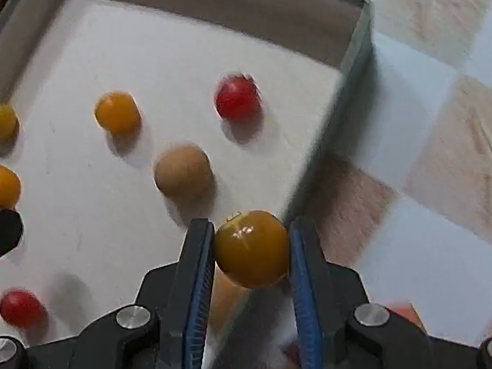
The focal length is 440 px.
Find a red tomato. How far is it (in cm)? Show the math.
Location: (237, 96)
Endpoints: (229, 76), (243, 118)
Size in pixels = √((243 - 229)² + (118 - 76)²) = 44 px
Real size ≈ 2.0 cm
Depth = focal length · real size / size in pixels = 440 · 2.0 / 44 = 20.0 cm
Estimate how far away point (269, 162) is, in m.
0.201
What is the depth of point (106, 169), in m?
0.222
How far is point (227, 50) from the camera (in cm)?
22.5
